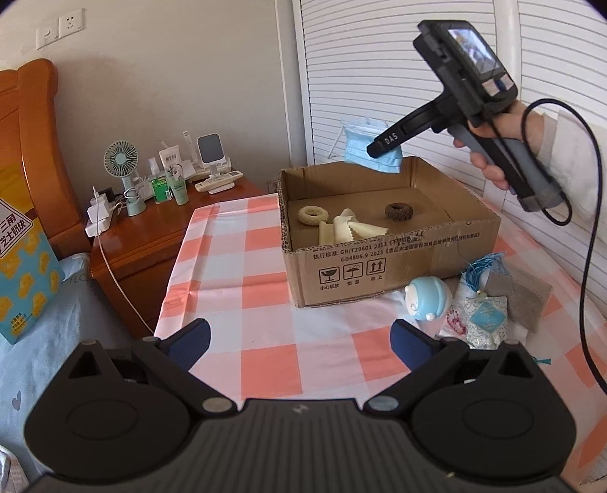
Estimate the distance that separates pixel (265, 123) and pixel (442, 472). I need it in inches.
approximately 43.5 inches

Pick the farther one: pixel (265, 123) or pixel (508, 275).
pixel (265, 123)

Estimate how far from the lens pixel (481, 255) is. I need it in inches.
approximately 11.5 inches

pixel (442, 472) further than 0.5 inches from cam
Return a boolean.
true

